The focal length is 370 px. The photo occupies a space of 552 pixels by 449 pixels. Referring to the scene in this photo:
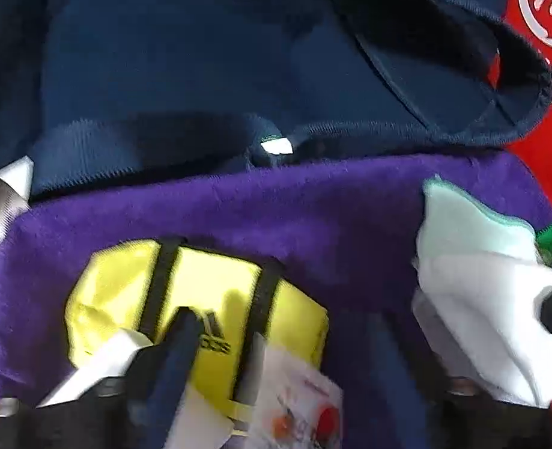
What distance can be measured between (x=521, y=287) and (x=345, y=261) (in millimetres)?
95

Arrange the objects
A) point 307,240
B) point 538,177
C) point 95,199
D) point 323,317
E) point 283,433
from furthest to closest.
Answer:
1. point 538,177
2. point 307,240
3. point 95,199
4. point 323,317
5. point 283,433

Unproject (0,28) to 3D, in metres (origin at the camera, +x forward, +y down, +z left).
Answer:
(0.147, -0.113, 0.162)

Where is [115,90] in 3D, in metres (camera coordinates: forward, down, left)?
(0.177, -0.072, 0.087)

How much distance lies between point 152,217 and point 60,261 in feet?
0.177

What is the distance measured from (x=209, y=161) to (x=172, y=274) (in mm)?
62

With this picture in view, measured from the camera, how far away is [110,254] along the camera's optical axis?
5.95 inches

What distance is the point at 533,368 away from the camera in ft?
0.353

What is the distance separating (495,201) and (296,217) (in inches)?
5.39

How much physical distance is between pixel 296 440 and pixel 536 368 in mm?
95

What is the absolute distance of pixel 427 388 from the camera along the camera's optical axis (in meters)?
0.079

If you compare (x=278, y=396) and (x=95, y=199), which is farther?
(x=95, y=199)

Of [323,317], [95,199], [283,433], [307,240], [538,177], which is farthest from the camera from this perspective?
[538,177]

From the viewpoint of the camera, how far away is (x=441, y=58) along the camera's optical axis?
199mm

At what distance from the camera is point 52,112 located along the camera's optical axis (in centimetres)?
17.3

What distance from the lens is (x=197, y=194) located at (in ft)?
0.580

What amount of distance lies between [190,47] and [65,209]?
0.374ft

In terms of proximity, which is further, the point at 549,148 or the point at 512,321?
the point at 549,148

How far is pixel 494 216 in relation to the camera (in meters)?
0.164

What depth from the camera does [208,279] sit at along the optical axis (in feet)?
0.510

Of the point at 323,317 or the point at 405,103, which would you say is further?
the point at 405,103

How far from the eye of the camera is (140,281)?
15.2 cm

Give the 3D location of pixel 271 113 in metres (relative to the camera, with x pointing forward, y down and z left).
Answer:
(0.200, -0.062, 0.003)
